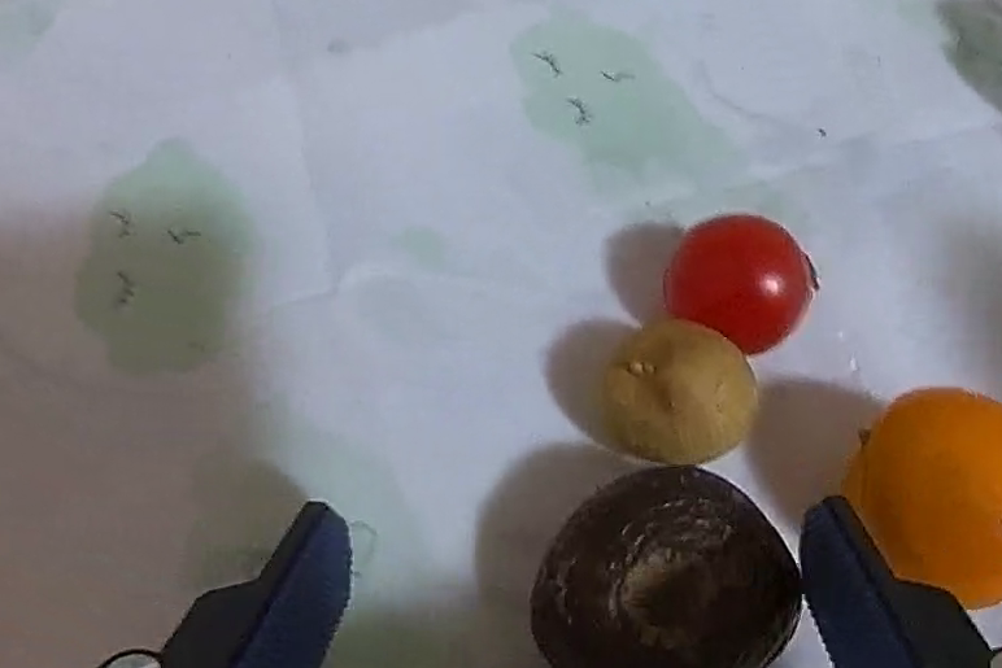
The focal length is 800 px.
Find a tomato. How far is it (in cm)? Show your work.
Pixel: (737, 275)
Endpoints: (678, 247), (805, 310)
Size in the image = √((805 - 678)² + (310 - 247)²) = 142 px
True size ≈ 2.8 cm
Depth = focal length · true size / size in the image = 800 · 2.8 / 142 = 15.8 cm
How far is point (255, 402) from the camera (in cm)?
14.8
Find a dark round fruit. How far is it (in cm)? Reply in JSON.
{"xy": [665, 592], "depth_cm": 11.1}
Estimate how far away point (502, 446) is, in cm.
14.7
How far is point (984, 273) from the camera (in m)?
0.182
